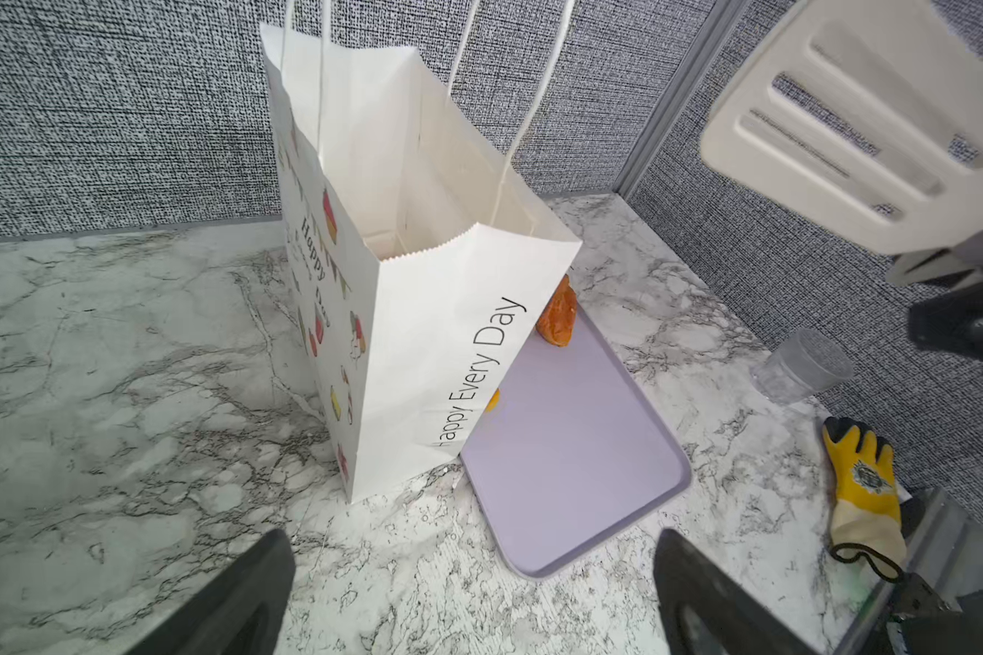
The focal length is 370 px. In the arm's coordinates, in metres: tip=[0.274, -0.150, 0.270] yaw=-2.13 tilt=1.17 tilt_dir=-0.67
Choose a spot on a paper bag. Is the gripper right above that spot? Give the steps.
Paper bag: at (440, 320)
Spot straight below the gripper: (381, 630)
Gap right in the picture: about -0.003 m
Gap up in the picture: about 0.109 m
Picture right, in the arm's axes = (cos(yaw), sin(yaw)) = (cos(-2.13), sin(-2.13)) = (-0.531, -0.848)
Picture up, in the arm's axes = (-sin(yaw), cos(yaw)) = (0.848, -0.531)
Move = gap right * picture right + gap up * picture up = -0.003 * (-0.531, -0.848) + 0.109 * (0.848, -0.531) = (0.094, -0.055) m
Goal = tip + move = (0.274, -0.150) + (0.094, -0.055) = (0.368, -0.205) m
Distance to move = sqrt(0.094^2 + (-0.055)^2) = 0.109 m
Lined up (within 0.02 m)? 0.109 >= 0.02, so no
